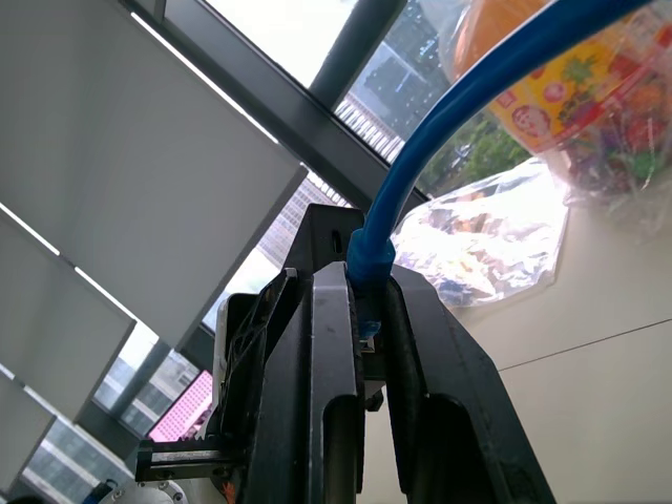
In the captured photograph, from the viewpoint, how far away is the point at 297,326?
7.3 cm

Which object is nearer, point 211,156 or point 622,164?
point 622,164

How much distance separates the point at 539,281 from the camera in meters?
0.408

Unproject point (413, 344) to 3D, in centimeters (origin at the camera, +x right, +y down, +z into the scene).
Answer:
(1.3, 1.5, 6.7)

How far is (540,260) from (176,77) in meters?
1.141

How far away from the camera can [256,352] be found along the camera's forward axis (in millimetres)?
136

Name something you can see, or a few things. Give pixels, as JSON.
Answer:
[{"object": "blue Ethernet cable", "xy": [413, 153]}]

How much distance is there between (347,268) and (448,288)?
42.5 cm

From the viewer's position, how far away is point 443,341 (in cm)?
6.8

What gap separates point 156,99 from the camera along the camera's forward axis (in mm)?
1233

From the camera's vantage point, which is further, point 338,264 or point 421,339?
point 338,264

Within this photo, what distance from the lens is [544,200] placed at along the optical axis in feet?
1.547

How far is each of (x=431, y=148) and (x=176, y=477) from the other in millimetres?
137

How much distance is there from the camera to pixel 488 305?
1.505ft

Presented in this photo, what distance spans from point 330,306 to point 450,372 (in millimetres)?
24

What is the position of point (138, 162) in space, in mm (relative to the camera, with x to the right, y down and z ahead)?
(-632, -298, 1340)

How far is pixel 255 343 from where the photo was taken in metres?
0.136

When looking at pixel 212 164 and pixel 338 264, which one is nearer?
pixel 338 264
